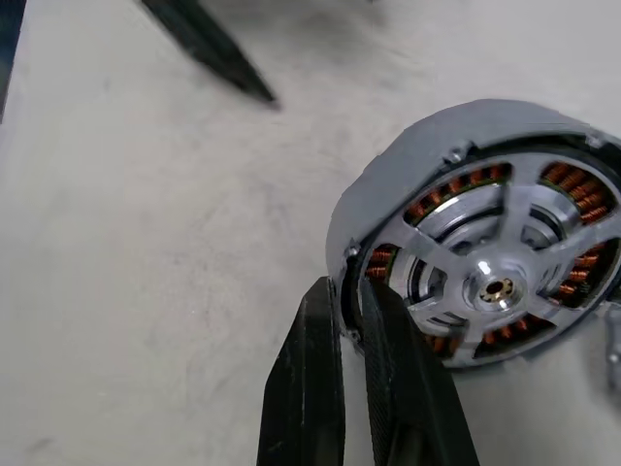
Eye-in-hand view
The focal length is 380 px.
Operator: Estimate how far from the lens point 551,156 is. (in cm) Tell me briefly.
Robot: I'd say 7.9 centimeters.
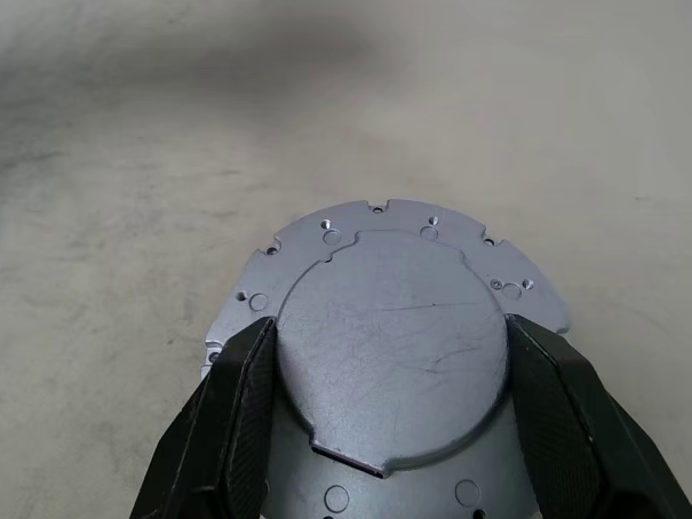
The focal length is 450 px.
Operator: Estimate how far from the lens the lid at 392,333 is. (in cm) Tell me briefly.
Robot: I'd say 10.0 centimeters.
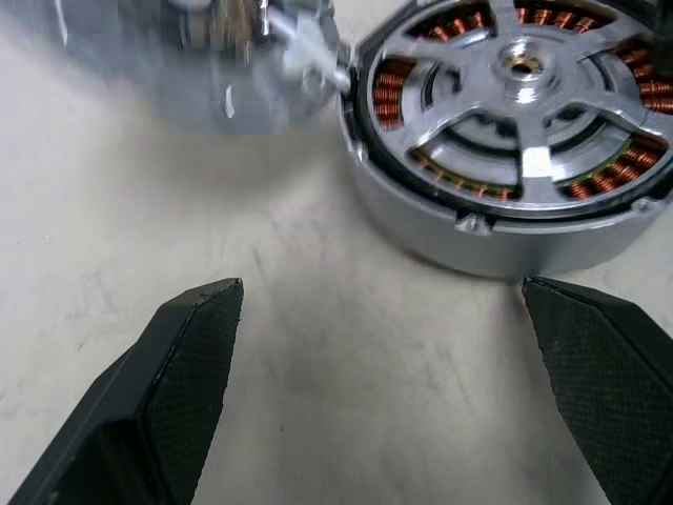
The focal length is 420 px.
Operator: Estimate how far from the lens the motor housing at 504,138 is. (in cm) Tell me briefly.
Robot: I'd say 8.4 centimeters.
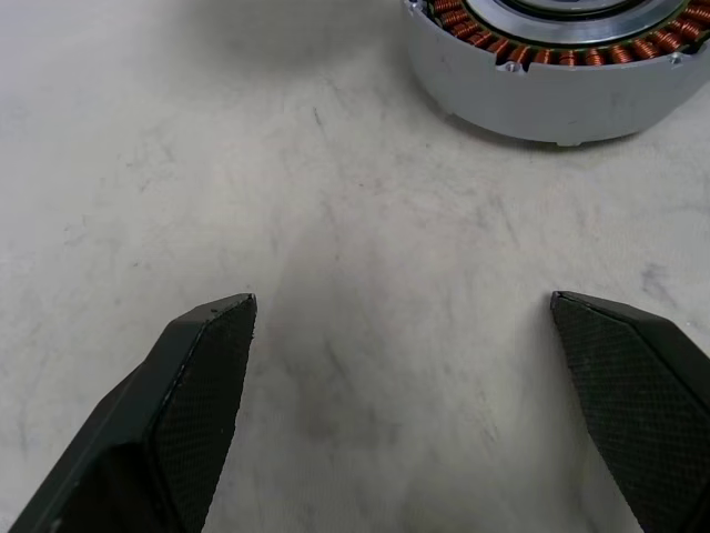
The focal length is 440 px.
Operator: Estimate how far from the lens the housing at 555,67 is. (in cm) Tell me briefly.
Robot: I'd say 7.6 centimeters.
